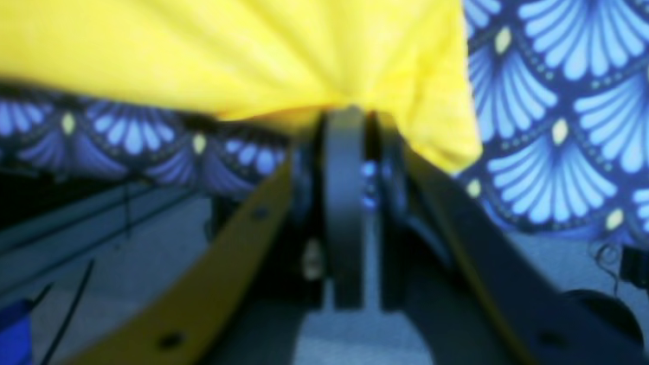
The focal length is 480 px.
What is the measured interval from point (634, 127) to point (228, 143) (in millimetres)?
107

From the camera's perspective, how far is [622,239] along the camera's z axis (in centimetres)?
12.1

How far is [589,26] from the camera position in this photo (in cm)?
11.2

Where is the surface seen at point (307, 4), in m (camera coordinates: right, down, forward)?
(-0.004, -0.043, 0.116)

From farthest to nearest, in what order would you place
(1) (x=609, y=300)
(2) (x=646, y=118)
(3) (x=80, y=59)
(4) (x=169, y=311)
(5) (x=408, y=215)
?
(1) (x=609, y=300) → (3) (x=80, y=59) → (2) (x=646, y=118) → (5) (x=408, y=215) → (4) (x=169, y=311)

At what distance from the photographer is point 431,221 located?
0.08m

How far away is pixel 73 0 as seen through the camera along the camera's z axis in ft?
0.42

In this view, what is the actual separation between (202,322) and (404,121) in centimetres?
7.3

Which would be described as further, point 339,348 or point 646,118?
point 339,348

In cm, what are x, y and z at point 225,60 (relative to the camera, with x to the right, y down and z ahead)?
(-2.5, -3.1, 12.2)

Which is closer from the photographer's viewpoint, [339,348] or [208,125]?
[208,125]

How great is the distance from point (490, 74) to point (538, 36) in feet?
0.05

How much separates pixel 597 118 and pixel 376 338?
916mm

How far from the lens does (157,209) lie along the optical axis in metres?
0.56

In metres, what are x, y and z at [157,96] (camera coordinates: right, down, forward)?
(-0.045, -0.024, 0.135)

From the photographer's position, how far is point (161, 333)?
0.202ft

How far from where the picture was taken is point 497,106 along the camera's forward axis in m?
0.12

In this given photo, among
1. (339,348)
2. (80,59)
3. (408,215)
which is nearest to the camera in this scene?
(408,215)

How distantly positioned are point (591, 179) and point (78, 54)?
14.3cm

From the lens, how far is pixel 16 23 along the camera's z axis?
13.7 centimetres

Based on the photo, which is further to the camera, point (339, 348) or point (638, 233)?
point (339, 348)

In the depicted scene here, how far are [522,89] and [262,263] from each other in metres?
0.08

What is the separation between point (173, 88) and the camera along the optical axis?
0.430 ft
